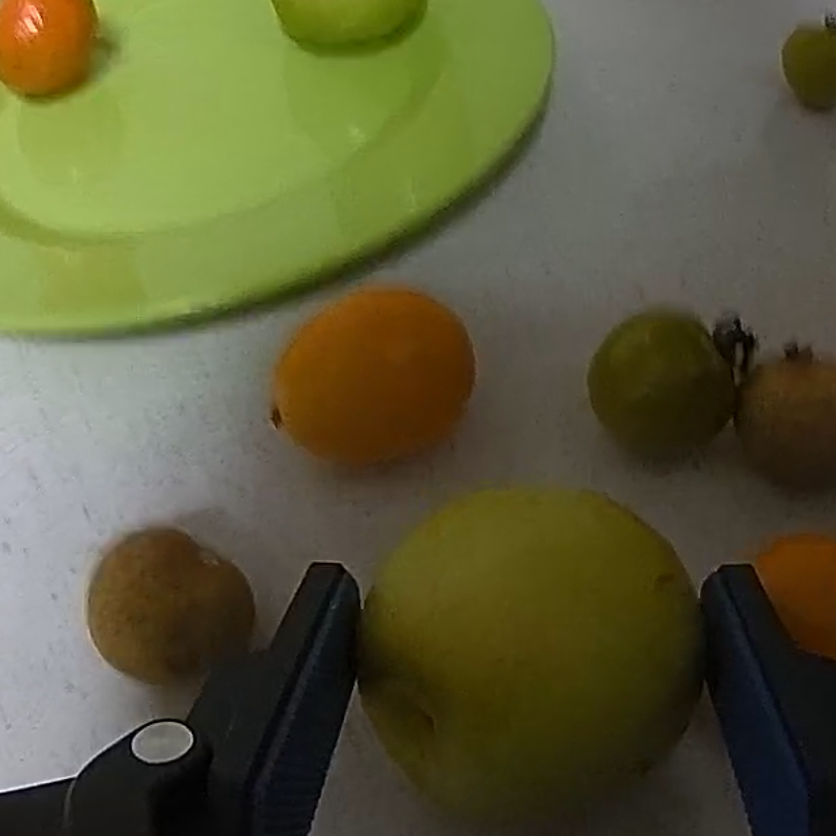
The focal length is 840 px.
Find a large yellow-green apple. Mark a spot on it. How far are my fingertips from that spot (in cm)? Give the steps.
Where the fingertips would meet: at (527, 592), depth ≈ 13.1 cm
Large yellow-green apple: at (526, 643), depth ≈ 8.9 cm
Forward = object depth - fingertip depth = 8.9 - 13.1 = -4.2 cm
Right of the fingertips ≈ 0.0 cm
Down from the fingertips ≈ -0.5 cm
Straight-line distance = sqrt(forward^2 + right^2 + down^2) = sqrt((-4.2)^2 + 0.0^2 + (-0.5)^2) = 4.2 cm
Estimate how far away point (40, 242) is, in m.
0.179
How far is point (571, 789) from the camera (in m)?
0.089
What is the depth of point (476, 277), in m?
0.194
